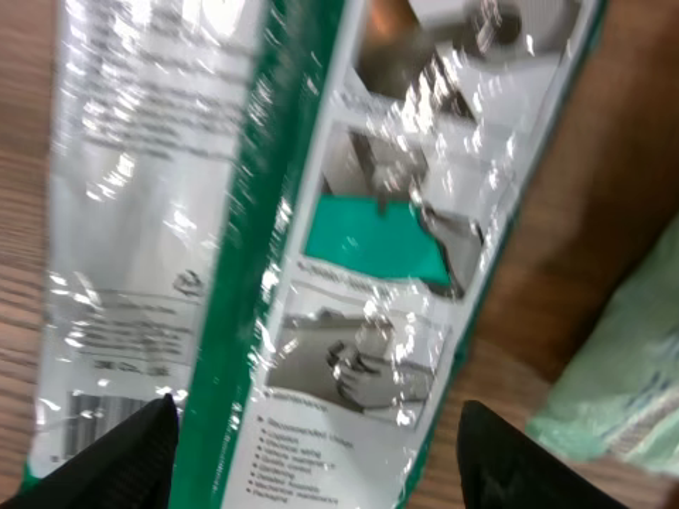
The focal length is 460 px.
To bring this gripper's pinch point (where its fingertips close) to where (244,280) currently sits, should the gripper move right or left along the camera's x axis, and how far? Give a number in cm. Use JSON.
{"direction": "left", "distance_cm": 2.5}

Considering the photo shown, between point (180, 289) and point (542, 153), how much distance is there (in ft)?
0.381

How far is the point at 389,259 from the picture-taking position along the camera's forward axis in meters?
0.144

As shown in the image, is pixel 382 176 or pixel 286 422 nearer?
pixel 382 176

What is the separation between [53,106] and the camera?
0.131 meters

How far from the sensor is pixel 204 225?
0.136 meters

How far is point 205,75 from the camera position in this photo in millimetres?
123

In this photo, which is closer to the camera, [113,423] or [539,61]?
[539,61]

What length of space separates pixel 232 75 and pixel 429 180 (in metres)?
0.063

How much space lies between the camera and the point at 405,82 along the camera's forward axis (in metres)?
0.128

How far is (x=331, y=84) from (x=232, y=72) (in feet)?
0.089

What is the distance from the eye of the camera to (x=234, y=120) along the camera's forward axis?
0.417ft

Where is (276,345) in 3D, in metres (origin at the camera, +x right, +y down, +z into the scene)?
(-0.021, 0.030, 0.152)

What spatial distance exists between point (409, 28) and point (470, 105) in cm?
2.7

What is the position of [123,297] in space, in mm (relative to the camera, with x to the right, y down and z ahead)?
(-70, 14, 145)

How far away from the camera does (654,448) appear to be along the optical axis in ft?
0.432

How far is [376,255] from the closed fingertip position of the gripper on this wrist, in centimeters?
6.2

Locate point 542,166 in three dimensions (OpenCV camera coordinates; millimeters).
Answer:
(59, -26, 136)

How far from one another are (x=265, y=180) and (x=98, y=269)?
6.4 cm

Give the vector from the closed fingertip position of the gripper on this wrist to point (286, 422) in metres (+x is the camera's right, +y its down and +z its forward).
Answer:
(-0.014, 0.025, 0.068)

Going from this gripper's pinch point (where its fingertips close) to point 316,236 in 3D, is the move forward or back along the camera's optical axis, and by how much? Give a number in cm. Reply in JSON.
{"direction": "forward", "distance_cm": 4.5}

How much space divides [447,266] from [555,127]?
5.0 cm

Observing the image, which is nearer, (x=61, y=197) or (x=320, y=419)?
(x=61, y=197)

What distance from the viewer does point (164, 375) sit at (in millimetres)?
151

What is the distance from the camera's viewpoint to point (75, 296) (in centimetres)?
15.0
